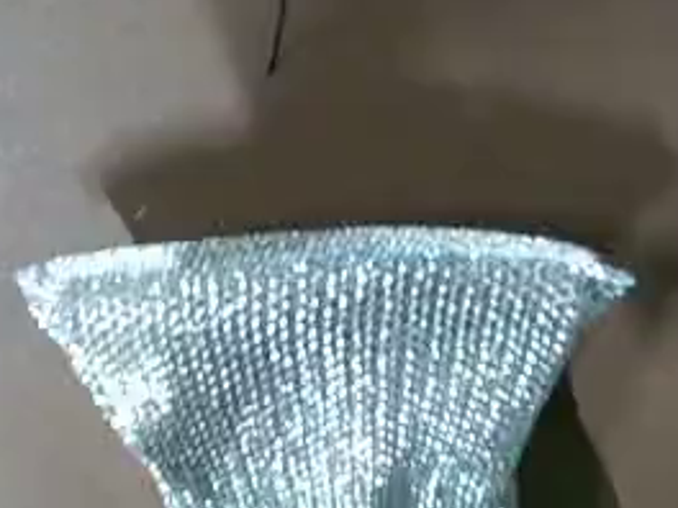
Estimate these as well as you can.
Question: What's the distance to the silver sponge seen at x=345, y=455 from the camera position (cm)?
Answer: 16.6

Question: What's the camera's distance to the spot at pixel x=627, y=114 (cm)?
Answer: 15.3

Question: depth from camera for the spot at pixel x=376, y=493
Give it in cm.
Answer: 17.0

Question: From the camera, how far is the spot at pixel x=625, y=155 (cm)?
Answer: 15.8

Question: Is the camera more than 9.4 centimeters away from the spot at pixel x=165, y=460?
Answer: Yes.

